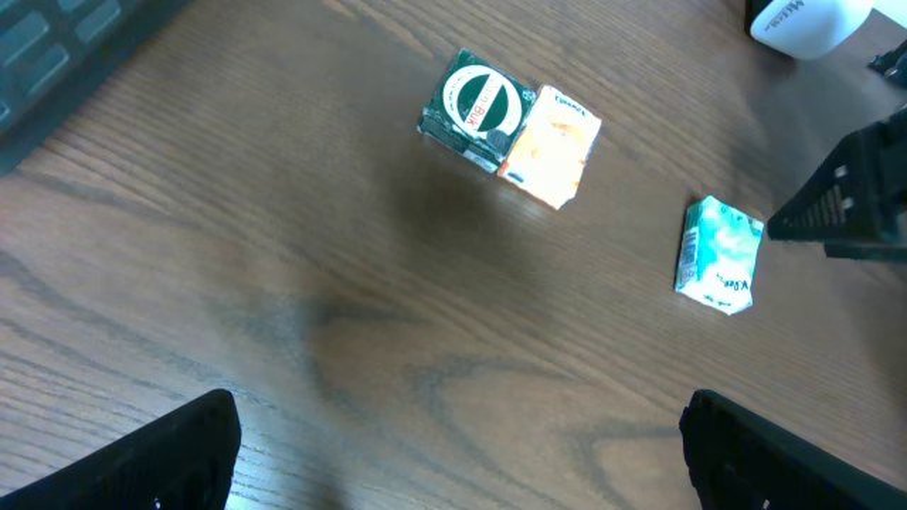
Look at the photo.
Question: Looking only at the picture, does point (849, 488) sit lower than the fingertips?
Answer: Yes.

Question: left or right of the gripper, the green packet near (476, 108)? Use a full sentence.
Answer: Horizontally, the green packet near (476, 108) is offset from the gripper to the right.

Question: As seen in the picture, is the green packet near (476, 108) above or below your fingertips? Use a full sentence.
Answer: The green packet near (476, 108) appears above the fingertips in the picture.

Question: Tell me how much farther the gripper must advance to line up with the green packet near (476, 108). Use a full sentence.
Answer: Ignoring sideways offset, the green packet near (476, 108) is ahead of the fingertips along the approach axis by 248 millimetres.

